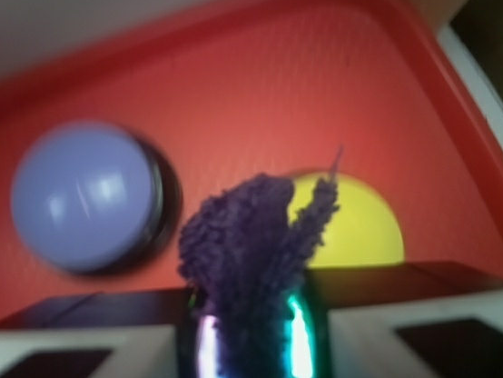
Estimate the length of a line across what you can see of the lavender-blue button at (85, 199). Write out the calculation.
True size ≈ 7.7 cm
Edge pixels: (11, 207), (163, 192)
Size in the image = √((163 - 11)² + (207 - 192)²) = 153 px
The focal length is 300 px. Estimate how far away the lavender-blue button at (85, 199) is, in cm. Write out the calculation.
Depth = focal length × true size / size in the image = 300 × 7.7 / 153 = 15.1 cm
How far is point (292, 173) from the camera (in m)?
0.18
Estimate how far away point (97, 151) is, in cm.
15.0
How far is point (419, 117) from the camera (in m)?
0.19
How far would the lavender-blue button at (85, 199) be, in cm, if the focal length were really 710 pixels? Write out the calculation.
Depth = focal length × true size / size in the image = 710 × 7.7 / 153 = 35.7 cm
